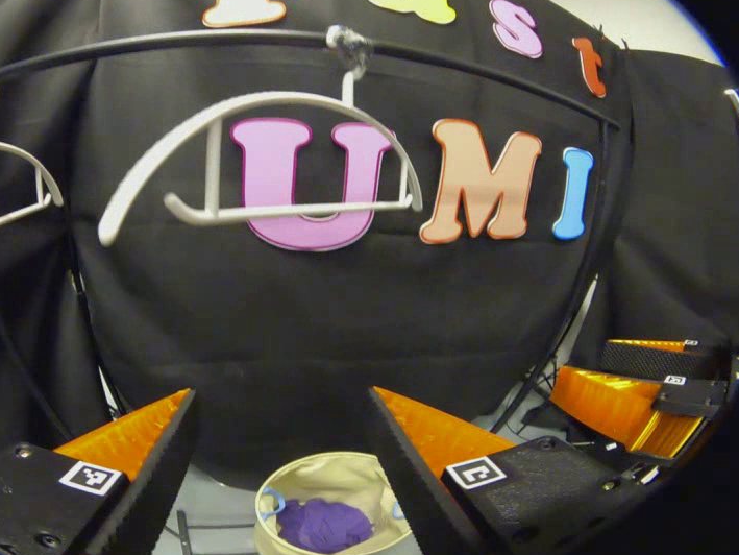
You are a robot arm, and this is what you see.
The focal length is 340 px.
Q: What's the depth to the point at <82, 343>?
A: 489 mm
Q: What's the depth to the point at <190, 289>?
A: 572 mm
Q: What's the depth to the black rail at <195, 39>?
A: 170 mm
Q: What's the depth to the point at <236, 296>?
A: 611 mm
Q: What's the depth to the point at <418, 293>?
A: 742 mm
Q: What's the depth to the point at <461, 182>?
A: 630 mm
